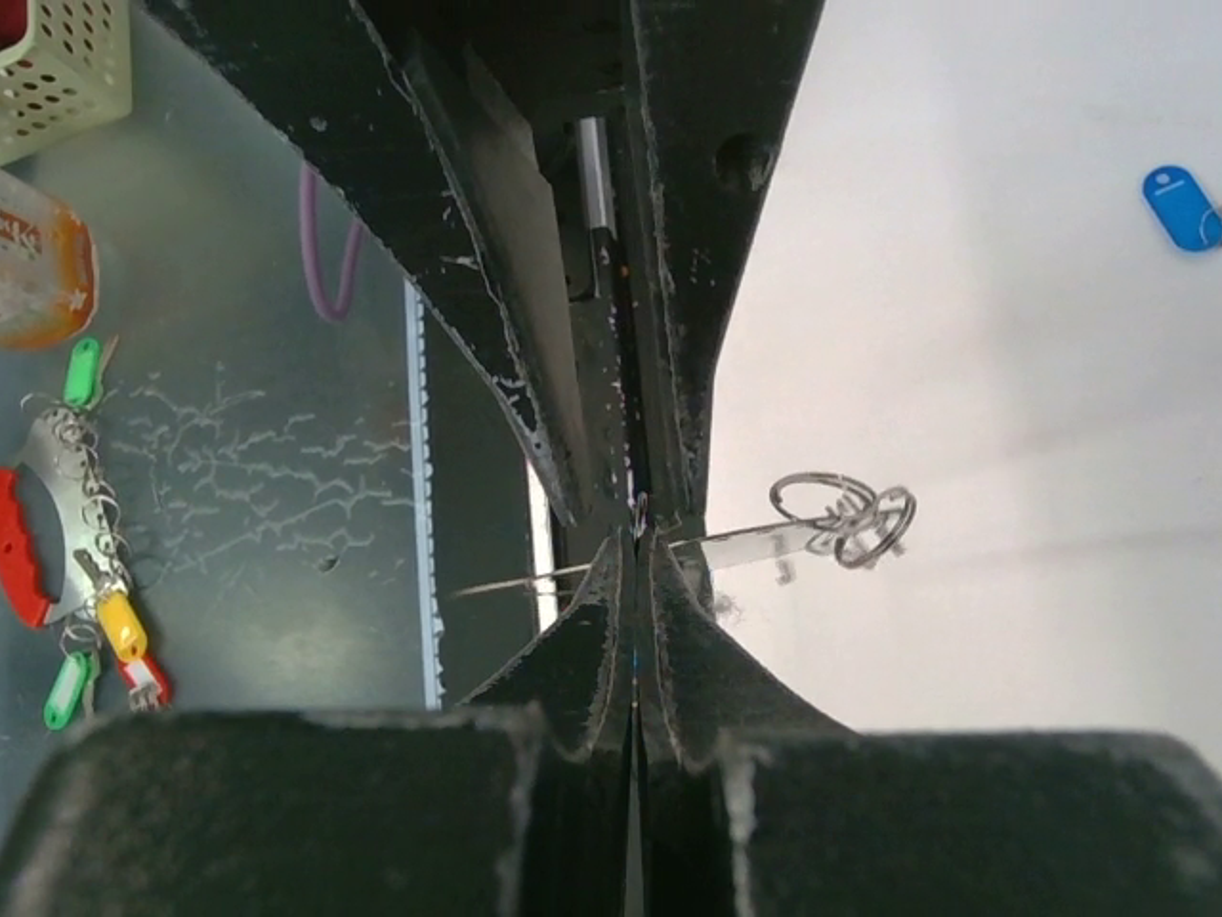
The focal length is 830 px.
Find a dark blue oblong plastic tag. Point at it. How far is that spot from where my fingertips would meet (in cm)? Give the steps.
Where the fingertips would meet: at (635, 552), depth: about 14.9 cm
Dark blue oblong plastic tag: at (1175, 195), depth: about 39.5 cm
Ahead = object depth - fingertip depth = 39.5 - 14.9 = 24.6 cm
Right of the fingertips: about 25.8 cm
Down from the fingertips: about -14.4 cm
Total distance = sqrt(ahead^2 + right^2 + down^2) = sqrt(24.6^2 + 25.8^2 + (-14.4)^2) = 38.4 cm
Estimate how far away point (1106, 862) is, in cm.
3.0
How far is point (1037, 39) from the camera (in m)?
0.43
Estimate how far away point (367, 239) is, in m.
0.51
